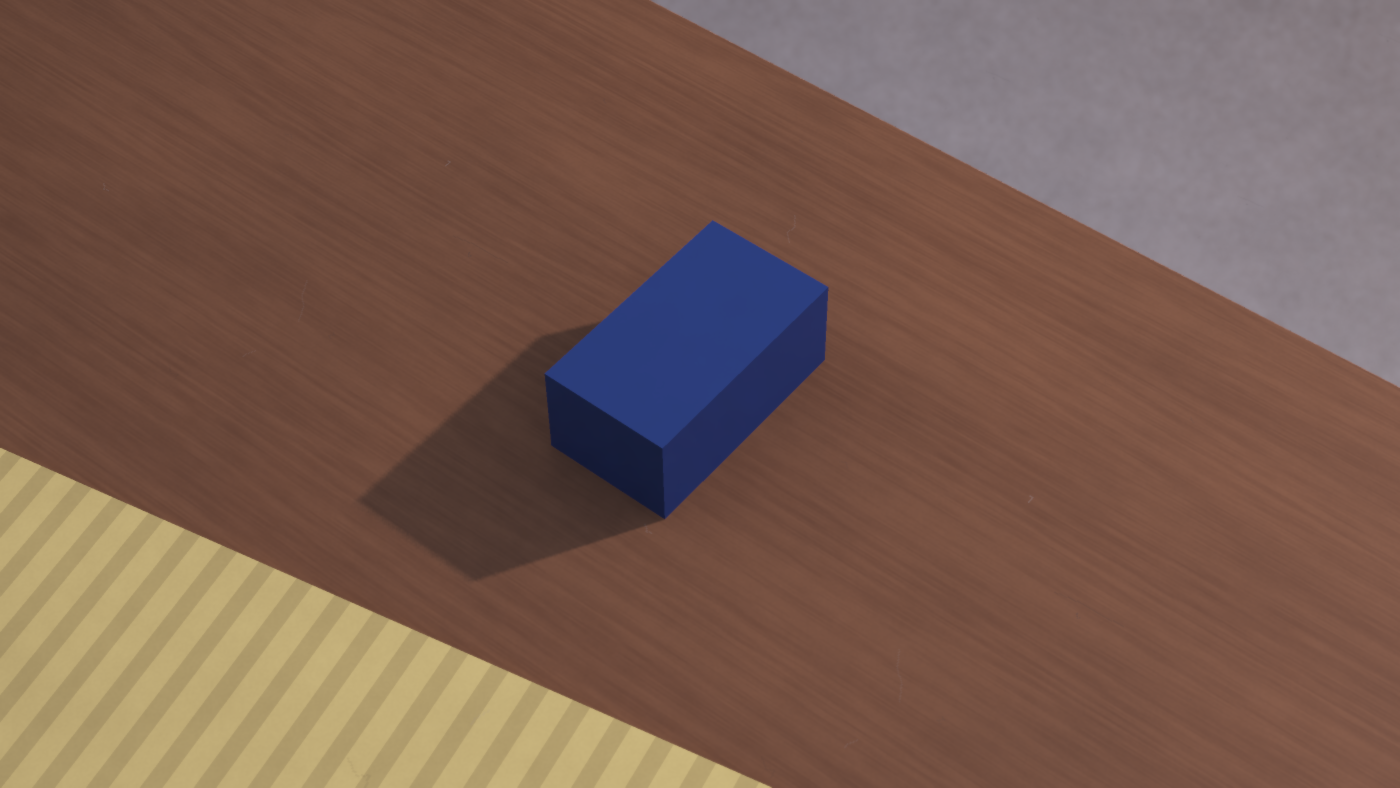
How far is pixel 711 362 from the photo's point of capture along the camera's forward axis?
1.670ft

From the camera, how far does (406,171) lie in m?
0.582

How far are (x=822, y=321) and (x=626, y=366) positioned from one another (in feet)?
0.162

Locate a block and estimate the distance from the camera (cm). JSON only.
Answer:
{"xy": [687, 367], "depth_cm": 50.8}

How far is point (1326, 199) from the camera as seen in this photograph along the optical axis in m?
1.579

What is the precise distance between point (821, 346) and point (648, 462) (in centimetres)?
5.8

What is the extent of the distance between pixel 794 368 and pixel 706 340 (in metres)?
0.027

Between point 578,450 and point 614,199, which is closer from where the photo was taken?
point 578,450

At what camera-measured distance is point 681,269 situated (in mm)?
526

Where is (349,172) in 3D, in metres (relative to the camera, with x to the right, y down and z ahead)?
(-0.087, -0.055, 0.582)

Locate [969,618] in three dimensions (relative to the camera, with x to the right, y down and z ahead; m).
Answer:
(0.057, 0.047, 0.497)

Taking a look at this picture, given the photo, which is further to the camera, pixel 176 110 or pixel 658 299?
pixel 176 110

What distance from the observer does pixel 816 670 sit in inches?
19.24

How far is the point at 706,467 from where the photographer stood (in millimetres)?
518

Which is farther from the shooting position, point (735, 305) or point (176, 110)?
point (176, 110)

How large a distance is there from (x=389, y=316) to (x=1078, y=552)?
16.9 centimetres

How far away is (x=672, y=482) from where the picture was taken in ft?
1.664

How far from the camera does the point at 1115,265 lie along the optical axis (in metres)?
0.560
